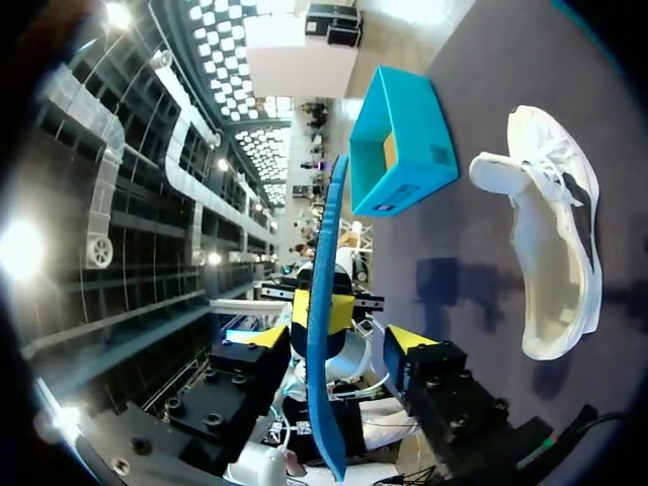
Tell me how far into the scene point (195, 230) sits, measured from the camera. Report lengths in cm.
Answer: 553.3 cm.
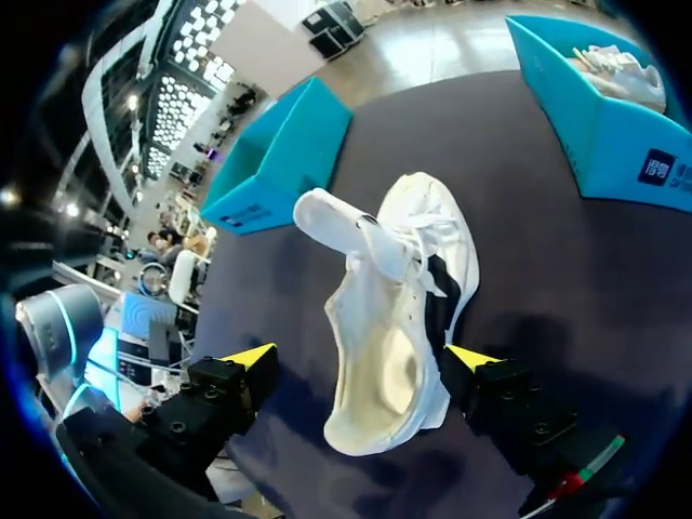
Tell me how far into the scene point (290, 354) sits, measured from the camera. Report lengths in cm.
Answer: 34.2 cm.
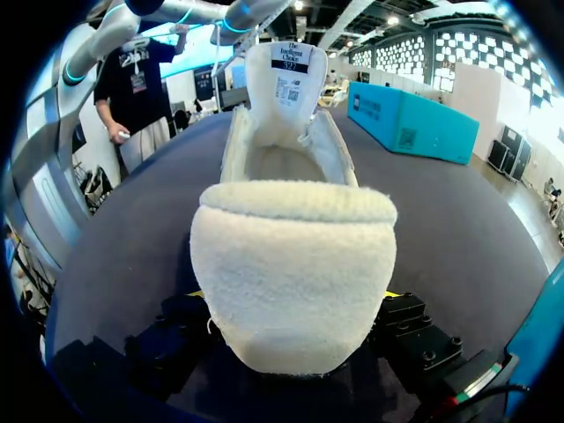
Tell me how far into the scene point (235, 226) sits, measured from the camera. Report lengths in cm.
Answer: 5.2 cm.
